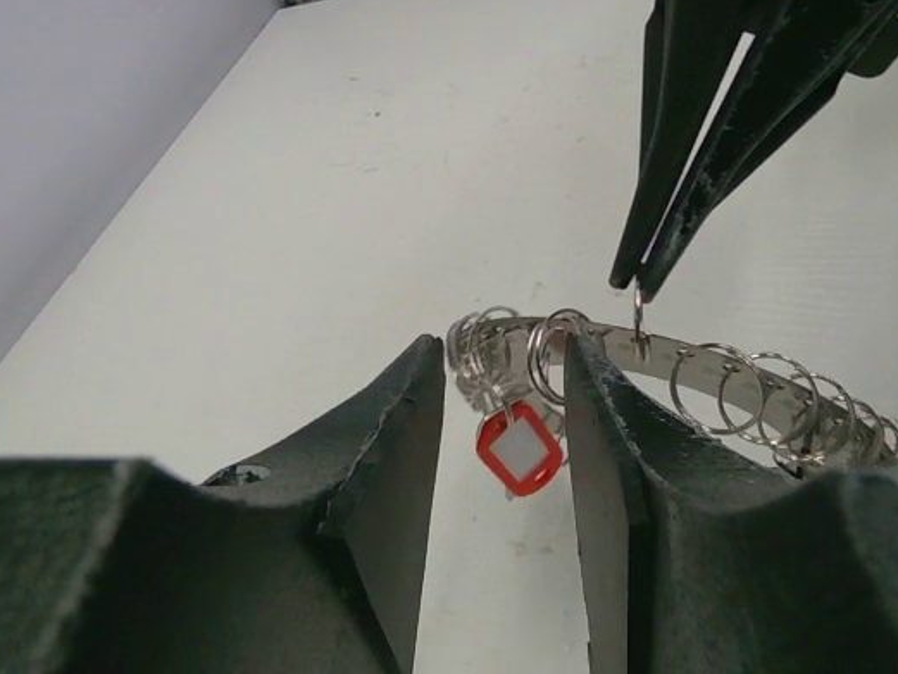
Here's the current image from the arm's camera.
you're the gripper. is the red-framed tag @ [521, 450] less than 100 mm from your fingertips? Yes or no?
Yes
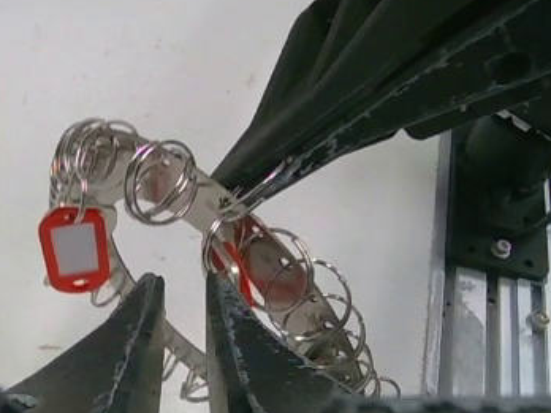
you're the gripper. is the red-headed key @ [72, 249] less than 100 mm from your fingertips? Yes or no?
Yes
